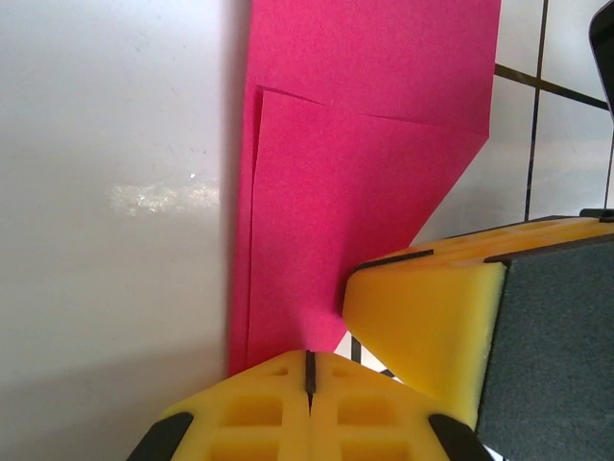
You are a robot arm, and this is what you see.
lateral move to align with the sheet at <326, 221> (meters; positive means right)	+0.004
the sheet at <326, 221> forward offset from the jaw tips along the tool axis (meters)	0.017
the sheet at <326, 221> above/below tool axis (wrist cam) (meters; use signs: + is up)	+0.033
